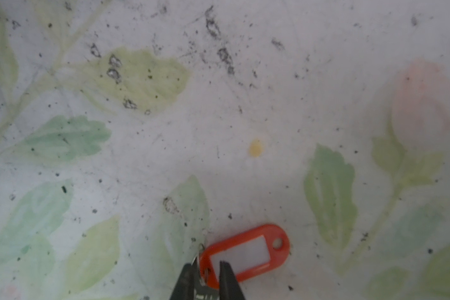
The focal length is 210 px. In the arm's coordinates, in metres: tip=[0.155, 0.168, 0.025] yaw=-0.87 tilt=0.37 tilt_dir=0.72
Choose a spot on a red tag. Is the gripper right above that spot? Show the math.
Red tag: at (250, 255)
Where the gripper would land: (203, 253)
Offset right in the image ≈ 0.026 m
Offset up in the image ≈ -0.002 m
Image right, in the arm's axes = (cos(yaw), sin(yaw)) = (cos(-0.87), sin(-0.87)) = (0.645, -0.764)
Image up, in the arm's axes = (-sin(yaw), cos(yaw)) = (0.764, 0.645)
Move = offset right × image right + offset up × image up = 0.026 × (0.645, -0.764) + (-0.002) × (0.764, 0.645) = (0.015, -0.021) m
Target = tip + move = (0.155, 0.168) + (0.015, -0.021) = (0.170, 0.147) m
Distance to move = √(0.015² + (-0.021)²) = 0.026 m
Lined up (within 0.02 m)? 0.026 ≥ 0.02, so no
